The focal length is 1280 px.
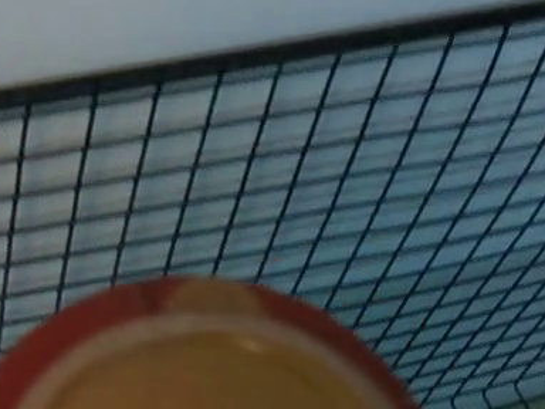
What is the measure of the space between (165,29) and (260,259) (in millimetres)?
102

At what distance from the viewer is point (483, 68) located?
0.987 ft

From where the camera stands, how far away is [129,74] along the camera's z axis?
24.8 cm

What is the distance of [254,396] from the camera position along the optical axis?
82 millimetres

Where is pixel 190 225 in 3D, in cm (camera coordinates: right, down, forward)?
(-1.9, 0.5, 30.6)

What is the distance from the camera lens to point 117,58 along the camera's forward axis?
24.7cm

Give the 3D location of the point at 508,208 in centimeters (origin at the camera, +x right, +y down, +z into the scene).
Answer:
(6.6, 0.1, 36.8)

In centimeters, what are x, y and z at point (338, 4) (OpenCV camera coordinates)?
(1.3, -4.0, 26.1)

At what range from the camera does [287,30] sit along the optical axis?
0.859ft

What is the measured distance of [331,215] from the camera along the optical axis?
330 mm

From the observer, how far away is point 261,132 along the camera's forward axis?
28.4 centimetres

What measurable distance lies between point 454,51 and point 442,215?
74 mm

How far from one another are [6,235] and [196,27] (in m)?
0.064

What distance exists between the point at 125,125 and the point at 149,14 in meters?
0.030

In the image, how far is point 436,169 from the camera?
0.333 m

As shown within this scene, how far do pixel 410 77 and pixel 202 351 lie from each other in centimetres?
21.3

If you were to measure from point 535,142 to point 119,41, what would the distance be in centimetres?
14.0

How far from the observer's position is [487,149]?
0.335 meters
